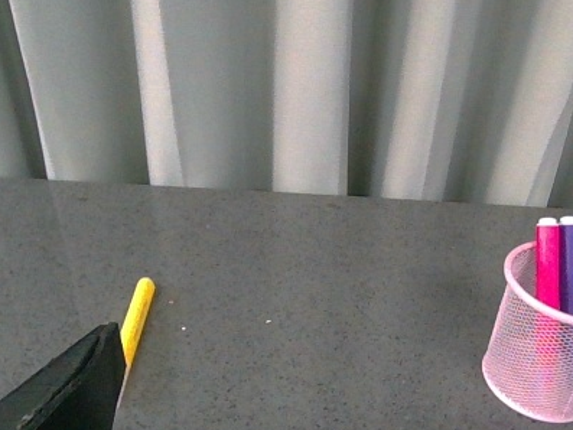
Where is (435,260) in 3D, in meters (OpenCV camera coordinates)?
(0.146, 0.045, 0.563)

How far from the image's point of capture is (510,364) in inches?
15.65

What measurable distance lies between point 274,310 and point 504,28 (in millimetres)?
385

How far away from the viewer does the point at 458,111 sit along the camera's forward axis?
2.057 ft

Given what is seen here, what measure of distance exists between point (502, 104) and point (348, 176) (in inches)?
7.48

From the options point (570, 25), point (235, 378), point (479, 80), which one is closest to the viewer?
point (235, 378)

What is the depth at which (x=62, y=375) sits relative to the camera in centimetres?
8.2

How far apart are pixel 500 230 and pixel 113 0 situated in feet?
1.567

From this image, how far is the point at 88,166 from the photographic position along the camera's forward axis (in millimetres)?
680

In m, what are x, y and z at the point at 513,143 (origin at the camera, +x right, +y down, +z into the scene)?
(0.254, -0.080, 0.641)

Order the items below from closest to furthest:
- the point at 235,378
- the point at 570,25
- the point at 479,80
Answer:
1. the point at 235,378
2. the point at 570,25
3. the point at 479,80

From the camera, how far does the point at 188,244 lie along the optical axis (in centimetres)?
57.7

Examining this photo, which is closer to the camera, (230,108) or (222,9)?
(222,9)

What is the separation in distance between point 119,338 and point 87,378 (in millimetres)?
16

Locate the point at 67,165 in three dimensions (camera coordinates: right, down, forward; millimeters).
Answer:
(-253, -57, 669)

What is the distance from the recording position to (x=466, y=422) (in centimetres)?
39.2

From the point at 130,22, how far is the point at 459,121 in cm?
37.5

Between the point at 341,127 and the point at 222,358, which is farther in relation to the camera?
the point at 341,127

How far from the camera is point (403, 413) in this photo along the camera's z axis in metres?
0.397

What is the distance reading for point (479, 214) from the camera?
0.649 meters

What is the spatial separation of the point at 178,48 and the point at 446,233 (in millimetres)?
337

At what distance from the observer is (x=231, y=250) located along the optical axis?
0.569 m

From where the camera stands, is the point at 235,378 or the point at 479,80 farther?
the point at 479,80
